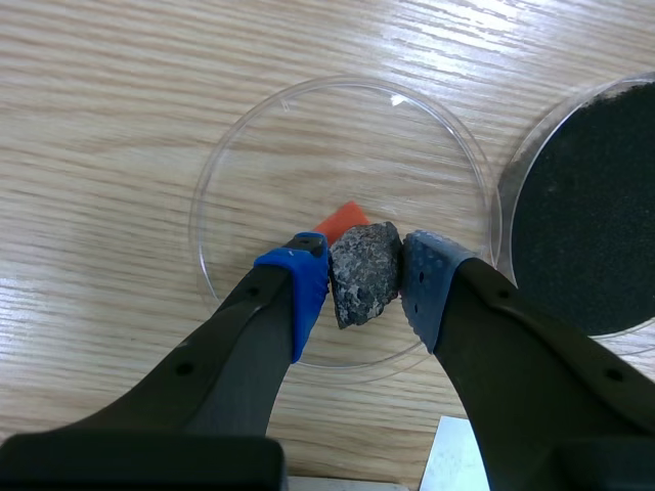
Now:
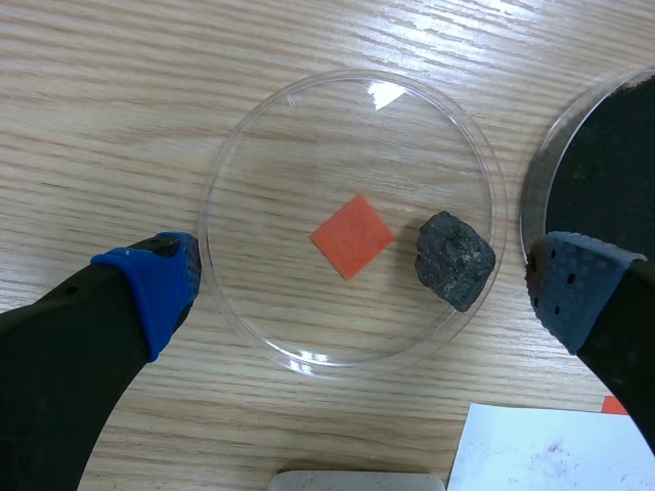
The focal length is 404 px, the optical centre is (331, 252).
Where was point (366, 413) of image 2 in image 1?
[334, 422]
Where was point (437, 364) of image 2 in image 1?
[406, 376]
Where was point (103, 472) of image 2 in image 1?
hidden
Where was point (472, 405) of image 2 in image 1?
[442, 418]
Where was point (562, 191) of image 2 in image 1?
[535, 205]
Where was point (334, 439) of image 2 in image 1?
[301, 445]
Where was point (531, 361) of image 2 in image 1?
hidden
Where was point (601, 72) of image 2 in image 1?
[578, 82]
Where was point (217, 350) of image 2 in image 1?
hidden
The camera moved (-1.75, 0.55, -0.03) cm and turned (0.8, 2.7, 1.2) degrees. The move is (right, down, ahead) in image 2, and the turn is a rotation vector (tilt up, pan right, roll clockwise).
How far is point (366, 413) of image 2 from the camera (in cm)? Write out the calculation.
Match in image 1: (334, 422)
Lens distortion: small
Corrected for the turn = (334, 422) rotated by (-0.8, -2.7, -1.2) degrees = (319, 429)
Shift in x = 319 - 366 = -47 px
Pixels from centre = 319 - 331 = -12 px
Depth = (focal length × move right - pixels from centre × move ahead) / shift = (404 × (-1.75) - (-12) × (-0.03)) / (-47) = (-707 - 0.36) / (-47) = -707.36 / (-47) = 15.1 cm
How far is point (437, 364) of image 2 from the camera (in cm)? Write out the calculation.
Match in image 1: (406, 376)
Lens distortion: small
Corrected for the turn = (406, 376) rotated by (-0.8, -2.7, -1.2) degrees = (389, 380)
Shift in x = 389 - 437 = -48 px
Pixels from centre = 389 - 331 = 58 px
Depth = (focal length × move right - pixels from centre × move ahead) / shift = (404 × (-1.75) - 58 × (-0.03)) / (-48) = (-707 - (-1.74)) / (-48) = -705.26 / (-48) = 14.7 cm
